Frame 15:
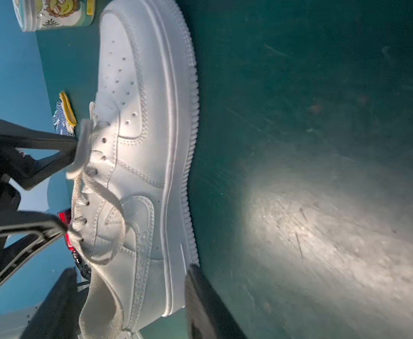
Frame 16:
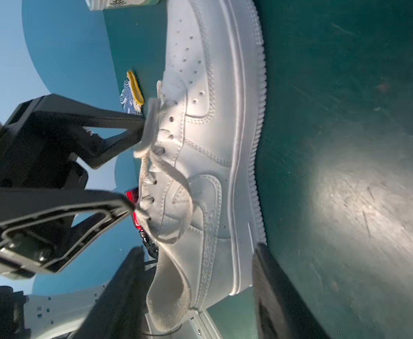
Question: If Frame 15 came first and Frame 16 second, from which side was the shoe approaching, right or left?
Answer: left

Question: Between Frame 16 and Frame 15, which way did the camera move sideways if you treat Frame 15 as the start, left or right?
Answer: left

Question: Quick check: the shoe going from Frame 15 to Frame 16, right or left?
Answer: right

